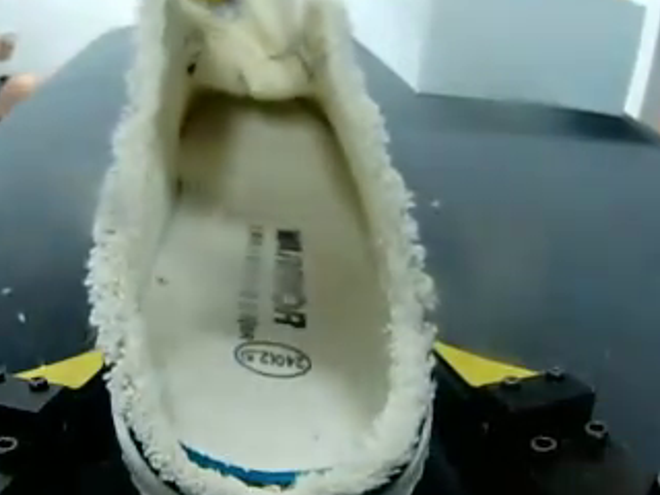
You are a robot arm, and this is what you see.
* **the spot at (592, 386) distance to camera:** 13 centimeters
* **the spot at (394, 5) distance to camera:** 40 centimeters
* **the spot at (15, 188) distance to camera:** 19 centimeters
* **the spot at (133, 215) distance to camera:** 9 centimeters
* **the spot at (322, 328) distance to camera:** 11 centimeters
